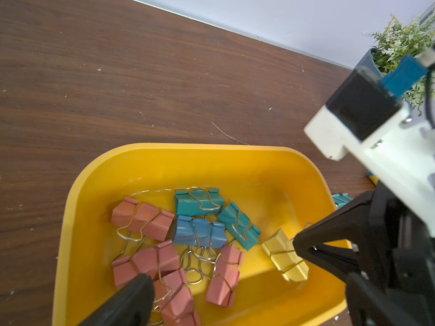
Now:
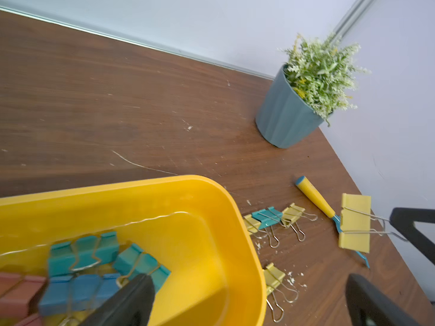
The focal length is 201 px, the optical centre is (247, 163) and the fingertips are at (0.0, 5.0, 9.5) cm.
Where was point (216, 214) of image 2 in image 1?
[301, 188]
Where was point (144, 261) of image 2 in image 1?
[242, 219]
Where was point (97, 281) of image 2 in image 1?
[209, 226]
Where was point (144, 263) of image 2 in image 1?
[241, 220]
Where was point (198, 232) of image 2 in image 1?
[281, 203]
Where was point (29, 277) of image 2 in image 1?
[164, 212]
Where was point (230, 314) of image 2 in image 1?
[311, 281]
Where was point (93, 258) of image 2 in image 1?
[212, 204]
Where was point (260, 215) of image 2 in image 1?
[336, 199]
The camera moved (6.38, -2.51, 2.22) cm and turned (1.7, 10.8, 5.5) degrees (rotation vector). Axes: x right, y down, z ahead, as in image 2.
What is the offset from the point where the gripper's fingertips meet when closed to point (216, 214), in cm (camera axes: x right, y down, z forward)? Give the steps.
Same point in image 1: (301, 188)
Lens distortion: small
Corrected for the turn = (301, 188) rotated by (-1.7, -10.8, -5.5) degrees = (264, 190)
Parallax in x = 264 − 216 = 48 px
Pixels from centre = 264 − 247 = 17 px
Depth = (focal length × move right − pixels from centre × move ahead) / parallax = (201 × 6.38 − 17 × 2.22) / 48 = (1282.38 − 37.74) / 48 = 1244.64 / 48 = 25.9 cm
Right of the camera ≈ -3.9 cm
Down from the camera ≈ 6.1 cm
Offset = (right, down, depth) − fingertips = (-3.9, 6.1, 25.9) − (0.0, 5.0, 9.5) = (-3.9, 1.1, 16.4) cm
Between the fingers? no
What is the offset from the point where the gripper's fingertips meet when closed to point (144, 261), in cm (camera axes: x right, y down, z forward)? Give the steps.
Same point in image 1: (242, 219)
Lens distortion: small
Corrected for the turn = (242, 219) rotated by (-1.7, -10.8, -5.5) degrees = (209, 229)
Parallax in x = 209 − 144 = 65 px
Pixels from centre = 209 − 247 = -38 px
Depth = (focal length × move right − pixels from centre × move ahead) / parallax = (201 × 6.38 − (-38) × 2.22) / 65 = (1282.38 − (-84.36)) / 65 = 1366.74 / 65 = 21.0 cm
Right of the camera ≈ -10.7 cm
Down from the camera ≈ 9.5 cm
Offset = (right, down, depth) − fingertips = (-10.7, 9.5, 21.0) − (0.0, 5.0, 9.5) = (-10.7, 4.5, 11.5) cm
Between the fingers? no
